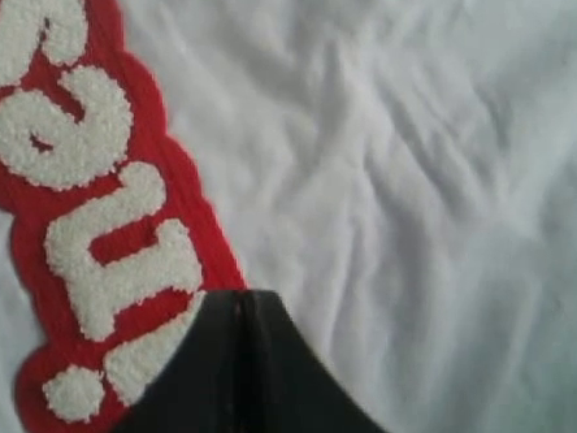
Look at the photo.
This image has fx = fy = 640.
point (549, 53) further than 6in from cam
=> Yes
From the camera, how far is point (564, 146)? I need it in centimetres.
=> 26.2cm
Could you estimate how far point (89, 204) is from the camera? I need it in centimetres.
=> 21.3cm
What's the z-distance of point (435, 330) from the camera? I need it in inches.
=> 10.0in
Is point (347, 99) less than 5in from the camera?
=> No
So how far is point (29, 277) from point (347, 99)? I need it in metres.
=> 0.129m
